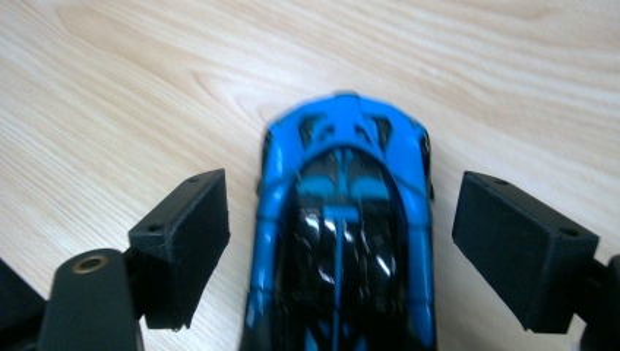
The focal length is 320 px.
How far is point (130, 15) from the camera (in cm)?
20.4
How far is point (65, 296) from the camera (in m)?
0.054
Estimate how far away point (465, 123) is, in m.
0.150
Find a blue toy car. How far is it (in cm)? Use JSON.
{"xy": [341, 294], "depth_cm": 9.8}
